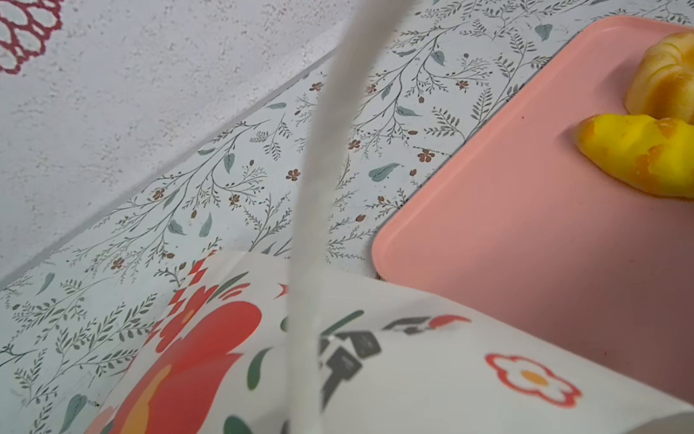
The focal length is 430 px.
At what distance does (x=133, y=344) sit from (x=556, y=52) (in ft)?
1.709

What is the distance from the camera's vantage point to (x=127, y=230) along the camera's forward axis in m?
0.482

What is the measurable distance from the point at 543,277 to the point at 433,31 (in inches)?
14.20

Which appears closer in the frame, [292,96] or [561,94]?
[561,94]

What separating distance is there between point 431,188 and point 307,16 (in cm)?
33.3

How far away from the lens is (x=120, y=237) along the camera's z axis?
18.79 inches

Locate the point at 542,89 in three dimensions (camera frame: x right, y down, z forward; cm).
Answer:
(19.7, -12.3, 45.3)

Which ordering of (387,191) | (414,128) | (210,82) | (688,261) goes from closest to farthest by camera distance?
(688,261) → (387,191) → (414,128) → (210,82)

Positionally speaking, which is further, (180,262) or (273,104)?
(273,104)

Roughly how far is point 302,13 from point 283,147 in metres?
0.206

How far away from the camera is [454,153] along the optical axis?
0.436 m

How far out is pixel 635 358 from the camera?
0.294 metres

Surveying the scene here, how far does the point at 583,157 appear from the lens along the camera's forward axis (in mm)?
393

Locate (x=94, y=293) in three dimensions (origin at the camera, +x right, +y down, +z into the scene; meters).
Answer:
(-0.268, 0.075, 0.438)

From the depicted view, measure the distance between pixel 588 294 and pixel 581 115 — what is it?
0.180 m

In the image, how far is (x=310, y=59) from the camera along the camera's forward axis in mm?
623

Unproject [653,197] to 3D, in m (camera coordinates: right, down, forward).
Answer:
(0.237, -0.016, 0.357)

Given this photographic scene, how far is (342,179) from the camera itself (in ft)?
1.484

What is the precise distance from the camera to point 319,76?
0.574 m

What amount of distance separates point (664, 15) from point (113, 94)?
619mm

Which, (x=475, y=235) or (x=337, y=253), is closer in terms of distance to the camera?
(x=475, y=235)

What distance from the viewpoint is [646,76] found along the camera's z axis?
15.10 inches

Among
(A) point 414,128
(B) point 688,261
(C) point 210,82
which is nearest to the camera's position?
(B) point 688,261
